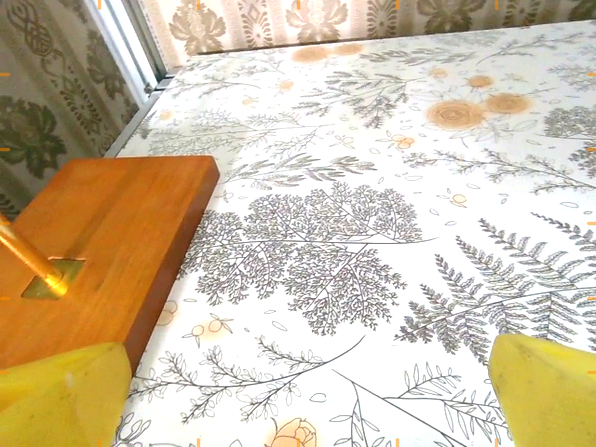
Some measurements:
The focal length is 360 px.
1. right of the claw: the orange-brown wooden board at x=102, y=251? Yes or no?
No.
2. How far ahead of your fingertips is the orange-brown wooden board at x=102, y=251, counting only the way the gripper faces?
About 110mm.
